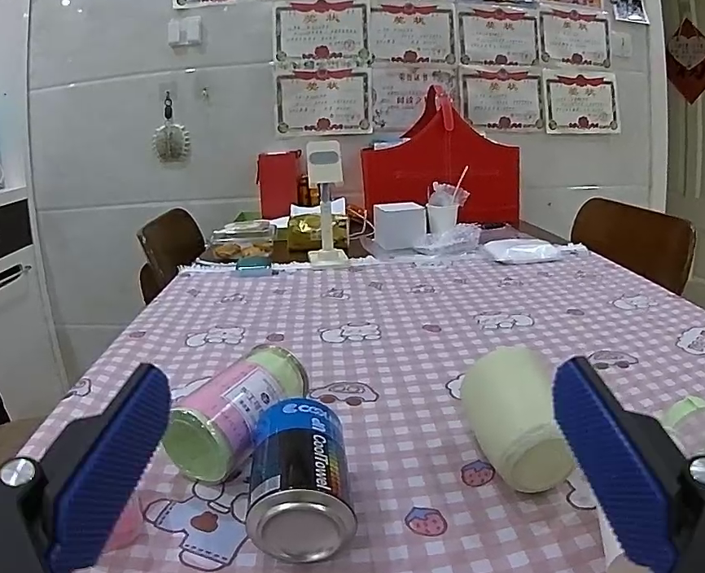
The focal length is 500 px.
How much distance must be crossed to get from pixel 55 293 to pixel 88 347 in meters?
0.22

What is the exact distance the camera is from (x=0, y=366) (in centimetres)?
118.9

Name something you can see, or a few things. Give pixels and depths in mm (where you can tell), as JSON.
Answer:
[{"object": "pink-and-green tin", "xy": [234, 416], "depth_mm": 361}, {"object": "white cup", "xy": [629, 571]}, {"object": "blue can", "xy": [300, 481], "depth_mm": 276}]

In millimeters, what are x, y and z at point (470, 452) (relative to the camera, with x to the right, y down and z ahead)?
(96, 139, 396)

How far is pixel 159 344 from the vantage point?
61.3 centimetres

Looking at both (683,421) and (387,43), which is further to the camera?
(387,43)

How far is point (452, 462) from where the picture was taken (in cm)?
38.3

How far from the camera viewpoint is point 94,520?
0.07 m

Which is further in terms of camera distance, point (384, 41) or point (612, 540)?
point (384, 41)

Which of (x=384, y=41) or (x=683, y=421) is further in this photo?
(x=384, y=41)

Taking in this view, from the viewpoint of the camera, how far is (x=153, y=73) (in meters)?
1.32

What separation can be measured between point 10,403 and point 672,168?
297.6cm

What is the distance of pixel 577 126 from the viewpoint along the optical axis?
1439 millimetres

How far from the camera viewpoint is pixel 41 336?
1.43 metres

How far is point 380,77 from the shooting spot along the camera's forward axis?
136.5 centimetres

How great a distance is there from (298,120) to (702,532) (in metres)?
1.44

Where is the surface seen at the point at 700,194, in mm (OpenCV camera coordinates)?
(1738, -410, 2041)

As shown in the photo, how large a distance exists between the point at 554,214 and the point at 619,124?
1.286ft
